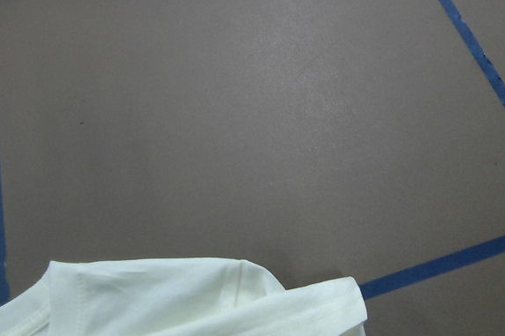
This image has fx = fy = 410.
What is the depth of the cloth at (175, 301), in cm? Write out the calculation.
Physical size ≈ 23.7 cm
Endpoints: (11, 301), (363, 301)
Size in the image = 363 − 11 = 352 px
Distance = focal length × physical size ÷ size in the image = 410 × 23.7 ÷ 352 = 27.6 cm
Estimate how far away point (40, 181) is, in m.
0.316
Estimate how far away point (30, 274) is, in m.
0.289
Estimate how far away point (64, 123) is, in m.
0.334
